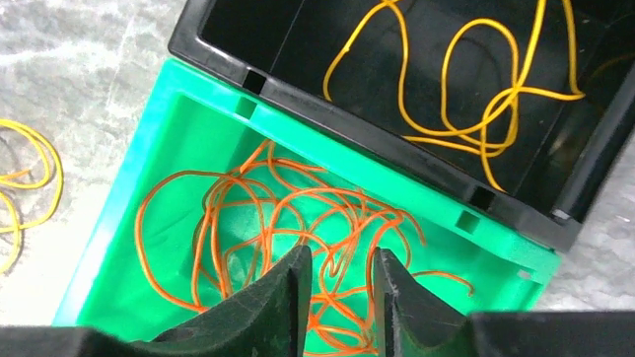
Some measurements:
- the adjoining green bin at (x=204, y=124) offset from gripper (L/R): Left by 6.0 cm.
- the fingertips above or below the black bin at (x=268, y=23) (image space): Below.
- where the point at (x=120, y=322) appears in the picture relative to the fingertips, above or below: Below.
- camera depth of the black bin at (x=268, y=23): 19.6 cm.
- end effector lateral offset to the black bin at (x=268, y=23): Left by 3.6 cm.
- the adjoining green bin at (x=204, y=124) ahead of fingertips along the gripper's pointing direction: 6.0 cm.
